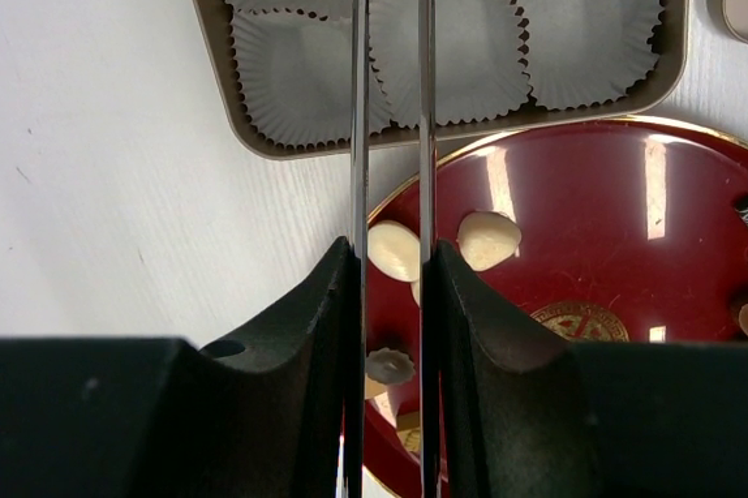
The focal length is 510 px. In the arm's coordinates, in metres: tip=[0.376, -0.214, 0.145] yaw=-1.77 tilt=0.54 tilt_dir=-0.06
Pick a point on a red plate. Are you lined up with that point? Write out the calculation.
Red plate: at (635, 250)
Where the gripper would land: (414, 141)
Gap right in the picture ≈ 0.123 m
Gap up in the picture ≈ -0.059 m
Picture right, in the arm's axes = (cos(yaw), sin(yaw)) = (cos(-1.77), sin(-1.77)) = (-0.198, -0.980)
Picture up, in the arm's axes = (-sin(yaw), cos(yaw)) = (0.980, -0.198)
Move = gap right · picture right + gap up · picture up = 0.123 · (-0.198, -0.980) + (-0.059) · (0.980, -0.198) = (-0.082, -0.109) m
Goal = tip + move = (0.376, -0.214) + (-0.082, -0.109) = (0.294, -0.323) m
Length of the move = √((-0.082)² + (-0.109)²) = 0.136 m
Lined up (within 0.02 m)? 0.136 ≥ 0.02, so no
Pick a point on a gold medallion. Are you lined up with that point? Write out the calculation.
Gold medallion: at (577, 321)
Where the gripper would land: (414, 141)
Gap right in the picture ≈ 0.098 m
Gap up in the picture ≈ -0.107 m
Picture right, in the arm's axes = (cos(yaw), sin(yaw)) = (cos(-1.77), sin(-1.77)) = (-0.198, -0.980)
Picture up, in the arm's axes = (-sin(yaw), cos(yaw)) = (0.980, -0.198)
Move = gap right · picture right + gap up · picture up = 0.098 · (-0.198, -0.980) + (-0.107) · (0.980, -0.198) = (-0.124, -0.075) m
Goal = tip + move = (0.376, -0.214) + (-0.124, -0.075) = (0.252, -0.289) m
Length of the move = √((-0.124)² + (-0.075)²) = 0.145 m
Lined up (within 0.02 m)? 0.145 ≥ 0.02, so no
